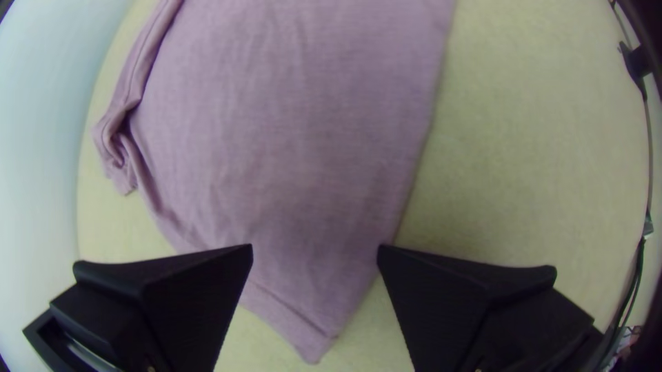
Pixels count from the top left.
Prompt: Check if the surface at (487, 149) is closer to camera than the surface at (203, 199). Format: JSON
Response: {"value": true}

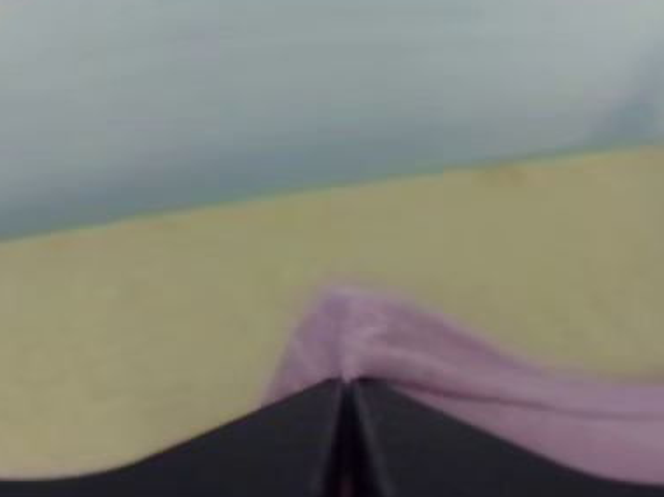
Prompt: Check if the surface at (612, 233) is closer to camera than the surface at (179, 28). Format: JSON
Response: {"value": false}

